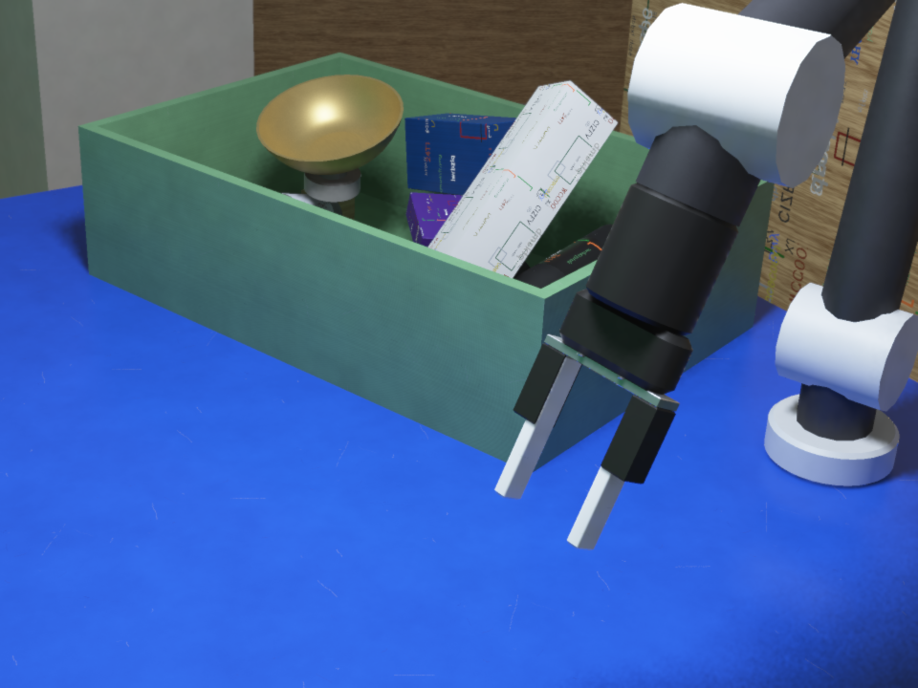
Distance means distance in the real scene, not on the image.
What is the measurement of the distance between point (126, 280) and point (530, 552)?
2.017 ft

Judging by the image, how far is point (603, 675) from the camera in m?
1.075

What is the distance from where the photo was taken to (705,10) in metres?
0.882

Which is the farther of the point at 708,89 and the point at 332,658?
the point at 332,658

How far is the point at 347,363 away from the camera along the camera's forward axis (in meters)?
1.417

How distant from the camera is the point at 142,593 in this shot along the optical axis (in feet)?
3.723

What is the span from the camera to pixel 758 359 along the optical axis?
1.528 metres

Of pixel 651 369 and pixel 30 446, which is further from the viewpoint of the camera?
pixel 30 446

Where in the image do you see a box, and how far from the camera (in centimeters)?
[526, 180], 142.6 centimeters

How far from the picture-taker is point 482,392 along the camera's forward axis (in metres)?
1.317

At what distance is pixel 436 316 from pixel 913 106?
1.435ft

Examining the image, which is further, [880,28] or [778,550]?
[880,28]

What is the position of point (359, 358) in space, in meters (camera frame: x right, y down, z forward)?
(-0.094, 0.014, 1.404)

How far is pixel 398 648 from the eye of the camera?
109.1 cm

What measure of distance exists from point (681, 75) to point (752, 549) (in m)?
0.503

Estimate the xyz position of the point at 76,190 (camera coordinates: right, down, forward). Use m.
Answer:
(-0.473, -0.190, 1.853)

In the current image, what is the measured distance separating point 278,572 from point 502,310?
0.291m

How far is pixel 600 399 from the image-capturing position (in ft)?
4.498
